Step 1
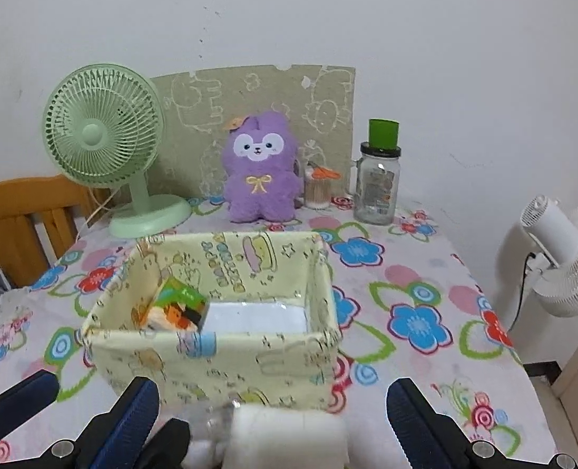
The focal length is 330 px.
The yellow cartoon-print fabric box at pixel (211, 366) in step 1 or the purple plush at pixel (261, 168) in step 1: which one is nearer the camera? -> The yellow cartoon-print fabric box
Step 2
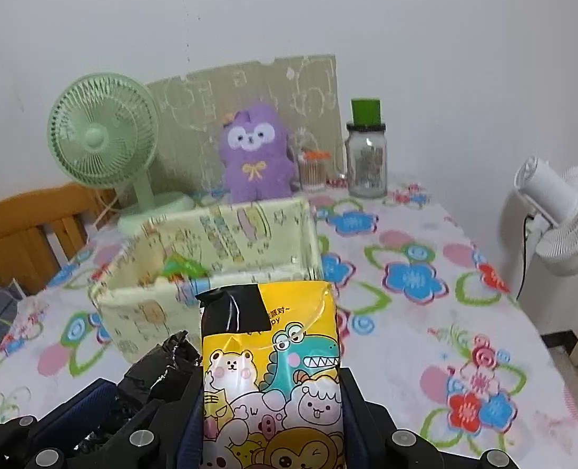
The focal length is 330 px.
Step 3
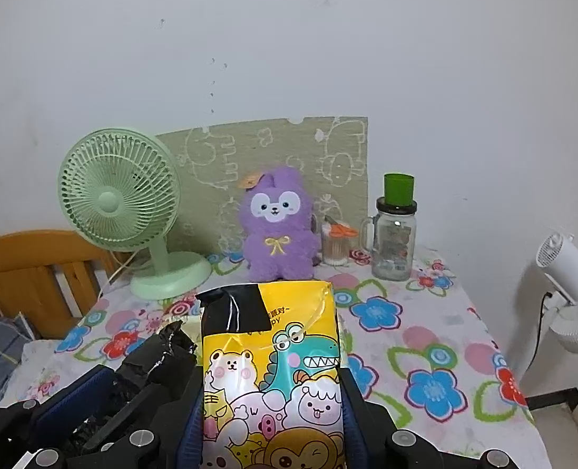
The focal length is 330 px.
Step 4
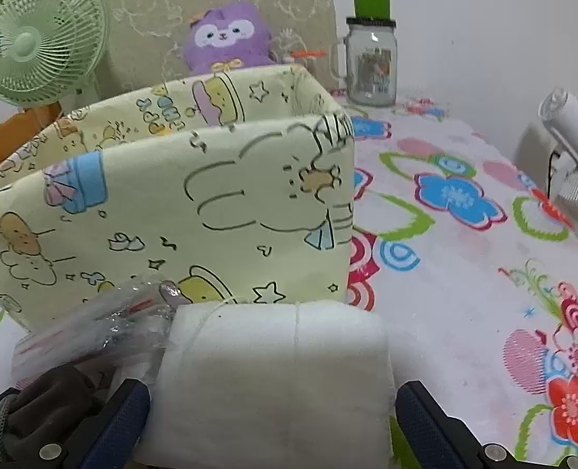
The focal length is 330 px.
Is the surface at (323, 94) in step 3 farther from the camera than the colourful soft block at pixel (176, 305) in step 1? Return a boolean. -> True
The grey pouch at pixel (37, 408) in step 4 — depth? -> 3.2 inches
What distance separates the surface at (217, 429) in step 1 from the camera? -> 8.1 inches
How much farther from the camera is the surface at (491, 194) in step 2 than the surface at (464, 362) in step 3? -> 14.4 inches
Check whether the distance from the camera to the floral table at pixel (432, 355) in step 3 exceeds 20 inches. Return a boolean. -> False
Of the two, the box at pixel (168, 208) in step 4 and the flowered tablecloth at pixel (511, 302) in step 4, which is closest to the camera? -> The box
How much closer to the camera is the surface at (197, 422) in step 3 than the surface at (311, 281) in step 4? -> 2.2 inches
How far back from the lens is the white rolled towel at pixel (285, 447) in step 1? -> 7.6 inches
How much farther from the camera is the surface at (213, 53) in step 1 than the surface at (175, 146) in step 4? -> 18.8 inches
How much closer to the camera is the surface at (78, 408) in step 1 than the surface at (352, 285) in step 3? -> 12.9 inches
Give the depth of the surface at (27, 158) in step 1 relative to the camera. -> 25.2 inches
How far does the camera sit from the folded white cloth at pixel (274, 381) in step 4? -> 3.8 inches
